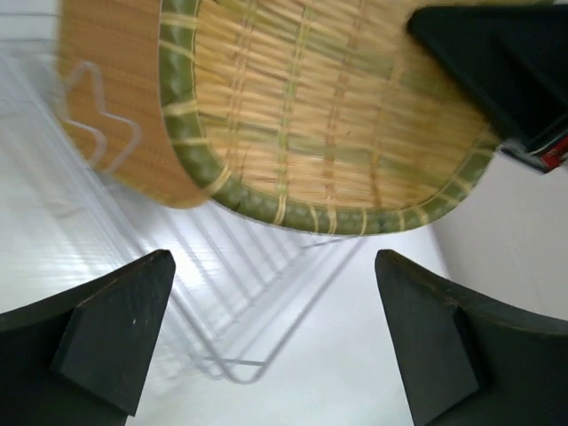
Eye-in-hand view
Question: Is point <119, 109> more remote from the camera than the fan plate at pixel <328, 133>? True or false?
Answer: True.

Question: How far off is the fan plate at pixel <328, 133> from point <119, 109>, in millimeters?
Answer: 235 millimeters or so.

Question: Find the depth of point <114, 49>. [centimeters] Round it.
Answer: Its depth is about 30 centimeters.

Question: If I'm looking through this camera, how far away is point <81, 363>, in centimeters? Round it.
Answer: It's roughly 8 centimeters from the lens.

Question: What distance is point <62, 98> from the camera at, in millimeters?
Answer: Somewhere near 330 millimeters.

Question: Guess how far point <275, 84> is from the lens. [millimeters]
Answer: Its depth is about 147 millimeters.

